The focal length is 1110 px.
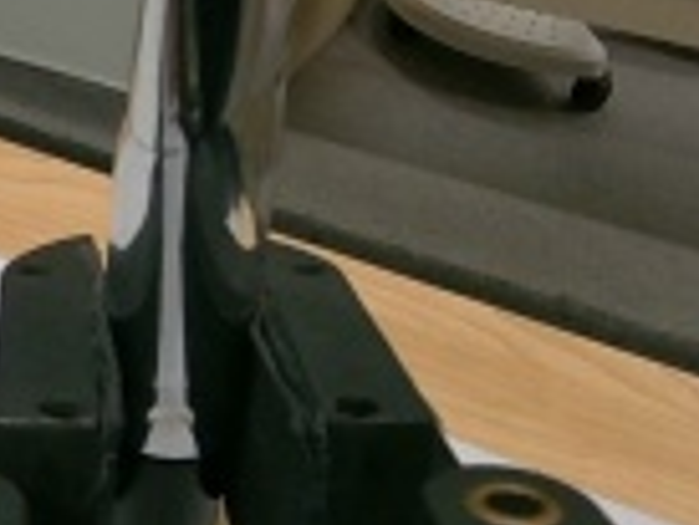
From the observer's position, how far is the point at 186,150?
0.253 ft

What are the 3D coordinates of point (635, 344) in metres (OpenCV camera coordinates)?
(0.324, 0.097, 1.436)

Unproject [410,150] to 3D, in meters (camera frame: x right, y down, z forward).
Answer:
(0.082, -0.167, 1.727)

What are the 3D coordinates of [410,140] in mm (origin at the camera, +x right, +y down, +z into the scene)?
(83, -185, 1745)

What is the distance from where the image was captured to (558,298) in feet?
4.86

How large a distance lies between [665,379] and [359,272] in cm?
11.2

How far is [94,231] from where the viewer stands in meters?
0.44

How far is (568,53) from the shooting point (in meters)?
1.83

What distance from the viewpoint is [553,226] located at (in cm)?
161.3

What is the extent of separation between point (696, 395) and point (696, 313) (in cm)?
112.8

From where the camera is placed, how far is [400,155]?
1.71m

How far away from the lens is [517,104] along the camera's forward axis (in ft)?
6.20

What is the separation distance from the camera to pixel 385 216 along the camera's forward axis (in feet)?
5.17

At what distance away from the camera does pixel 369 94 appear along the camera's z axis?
184.9 cm
